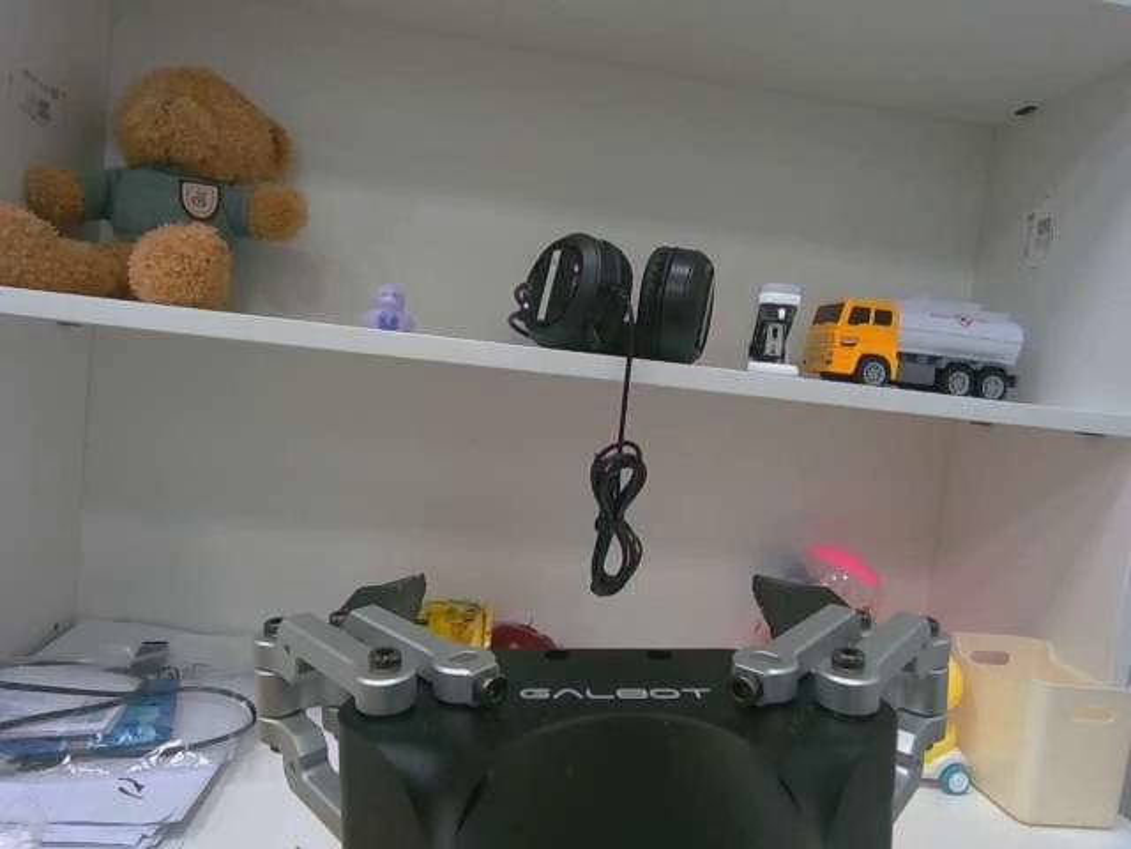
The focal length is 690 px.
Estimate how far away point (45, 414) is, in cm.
63.8
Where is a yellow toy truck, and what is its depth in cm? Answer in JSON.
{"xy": [960, 349], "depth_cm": 68.7}
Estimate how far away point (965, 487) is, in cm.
79.5
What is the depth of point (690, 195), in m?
0.76
